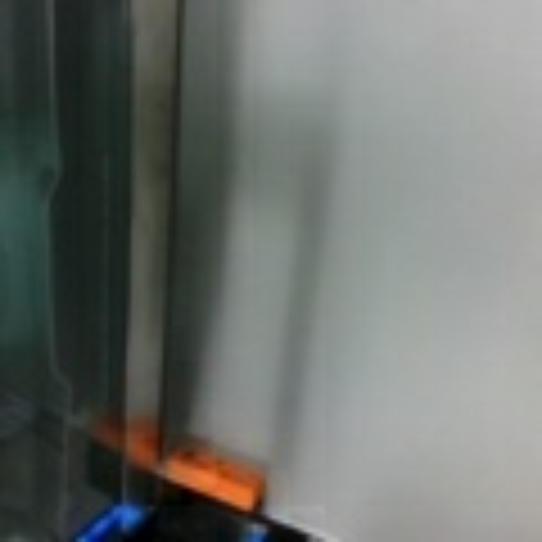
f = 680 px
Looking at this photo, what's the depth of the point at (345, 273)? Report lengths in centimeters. 33.7 cm
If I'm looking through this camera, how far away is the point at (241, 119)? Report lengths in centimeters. 33.6 cm
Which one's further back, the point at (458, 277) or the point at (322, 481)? the point at (322, 481)
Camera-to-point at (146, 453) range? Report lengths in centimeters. 37.6 cm
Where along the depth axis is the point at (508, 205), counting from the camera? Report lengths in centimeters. 30.0 cm
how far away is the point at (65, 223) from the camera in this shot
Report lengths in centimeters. 30.3 cm
